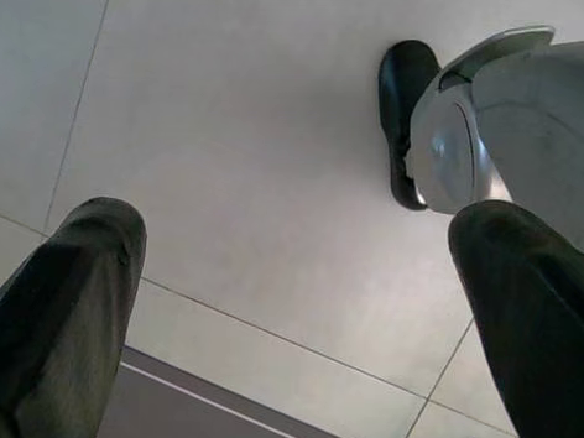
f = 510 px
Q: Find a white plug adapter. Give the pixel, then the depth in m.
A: This photo doesn't show any white plug adapter.
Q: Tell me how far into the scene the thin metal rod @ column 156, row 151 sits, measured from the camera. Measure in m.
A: There isn't a thin metal rod in this view.
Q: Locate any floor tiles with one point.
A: column 244, row 87
